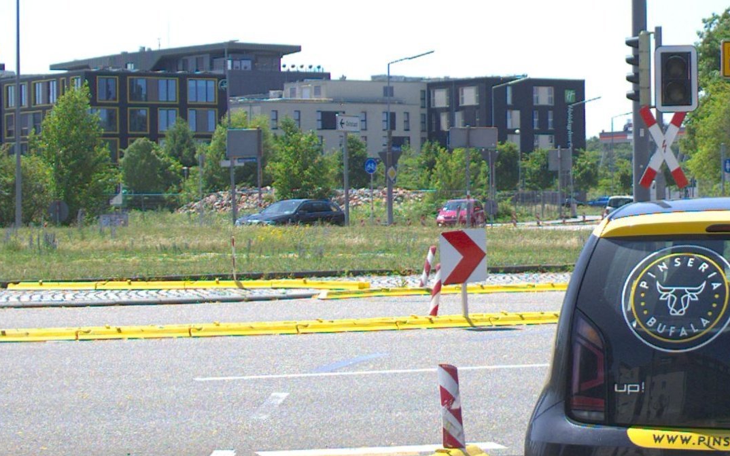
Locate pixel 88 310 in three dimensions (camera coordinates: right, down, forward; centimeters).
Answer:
(-293, 87, 2488)

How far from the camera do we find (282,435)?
1398 cm

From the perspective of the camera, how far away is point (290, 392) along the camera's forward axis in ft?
54.1

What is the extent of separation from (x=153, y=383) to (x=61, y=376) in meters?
0.97

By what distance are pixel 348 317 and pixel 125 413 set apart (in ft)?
29.2

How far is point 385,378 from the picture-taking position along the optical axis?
1750 cm

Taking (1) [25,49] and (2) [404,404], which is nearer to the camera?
(1) [25,49]

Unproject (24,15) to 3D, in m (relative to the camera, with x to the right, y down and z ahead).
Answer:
(-1.19, -0.74, 8.21)

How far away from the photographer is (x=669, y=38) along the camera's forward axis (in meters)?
35.3

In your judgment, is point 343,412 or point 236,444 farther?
point 343,412

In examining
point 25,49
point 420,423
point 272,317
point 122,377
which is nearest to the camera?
point 25,49

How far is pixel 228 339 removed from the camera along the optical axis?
823 inches

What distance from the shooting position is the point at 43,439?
45.5ft

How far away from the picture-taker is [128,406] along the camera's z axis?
15652mm

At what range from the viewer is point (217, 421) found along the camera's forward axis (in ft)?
48.4

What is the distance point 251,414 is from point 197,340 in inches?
234

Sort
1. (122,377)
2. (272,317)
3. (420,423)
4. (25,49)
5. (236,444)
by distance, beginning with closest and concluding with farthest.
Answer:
1. (25,49)
2. (236,444)
3. (420,423)
4. (122,377)
5. (272,317)

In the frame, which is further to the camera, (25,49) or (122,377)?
(122,377)

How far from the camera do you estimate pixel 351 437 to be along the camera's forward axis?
14.0m

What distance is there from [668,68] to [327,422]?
21491mm

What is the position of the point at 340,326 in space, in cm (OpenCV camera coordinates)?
(-22, 91, 2156)

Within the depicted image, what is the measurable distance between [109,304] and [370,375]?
8362mm

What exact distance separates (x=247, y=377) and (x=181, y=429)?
313 centimetres
